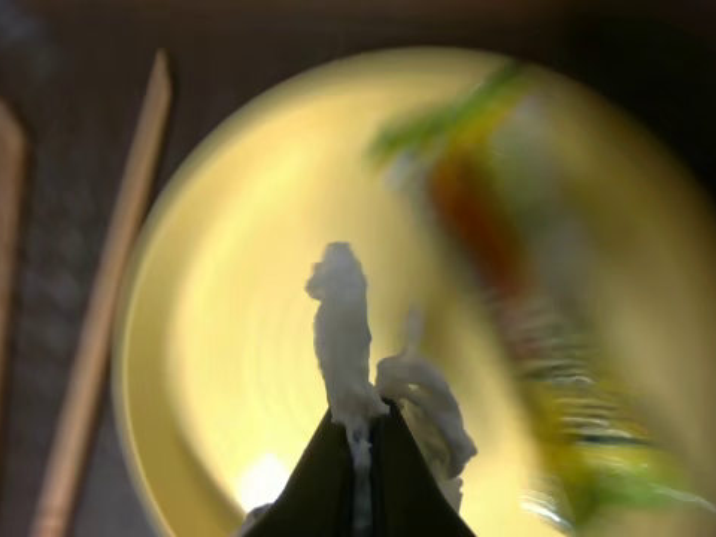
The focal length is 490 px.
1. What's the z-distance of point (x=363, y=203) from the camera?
~0.182 m
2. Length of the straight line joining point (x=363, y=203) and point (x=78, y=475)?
~0.157 m
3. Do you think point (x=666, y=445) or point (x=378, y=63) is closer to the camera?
point (x=666, y=445)
